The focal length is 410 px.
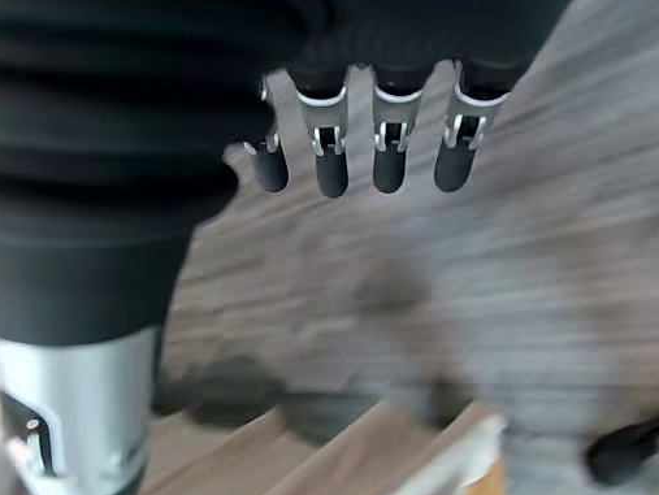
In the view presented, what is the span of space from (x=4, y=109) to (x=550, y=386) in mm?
688

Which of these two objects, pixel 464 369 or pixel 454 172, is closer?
pixel 454 172

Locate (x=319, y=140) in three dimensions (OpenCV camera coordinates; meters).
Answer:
(-0.004, -0.043, 0.166)

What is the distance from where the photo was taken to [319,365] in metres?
0.86

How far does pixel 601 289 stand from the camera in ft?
1.82

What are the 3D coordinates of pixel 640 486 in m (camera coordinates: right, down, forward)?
(0.408, 0.314, 0.530)

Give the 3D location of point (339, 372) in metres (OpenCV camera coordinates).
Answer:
(0.021, 0.253, 0.823)

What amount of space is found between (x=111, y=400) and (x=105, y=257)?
0.04 metres

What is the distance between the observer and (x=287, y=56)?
2.68 inches

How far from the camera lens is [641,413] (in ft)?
1.74

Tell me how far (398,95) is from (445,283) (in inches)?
22.66

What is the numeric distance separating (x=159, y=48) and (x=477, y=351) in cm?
68.2

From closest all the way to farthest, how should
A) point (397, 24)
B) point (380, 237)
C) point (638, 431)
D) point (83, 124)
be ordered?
point (83, 124), point (397, 24), point (638, 431), point (380, 237)

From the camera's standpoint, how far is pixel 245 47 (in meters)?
0.06

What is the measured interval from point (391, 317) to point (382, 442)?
287 mm

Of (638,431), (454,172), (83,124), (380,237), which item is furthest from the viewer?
(380,237)

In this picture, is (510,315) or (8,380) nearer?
(8,380)

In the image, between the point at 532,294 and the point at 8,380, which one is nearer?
the point at 8,380

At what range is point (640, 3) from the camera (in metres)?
0.52

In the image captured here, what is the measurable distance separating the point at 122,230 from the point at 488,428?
0.57 m

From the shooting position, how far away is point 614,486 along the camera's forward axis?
20.79 inches

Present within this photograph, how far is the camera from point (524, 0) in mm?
76

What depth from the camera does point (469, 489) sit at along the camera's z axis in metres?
0.52
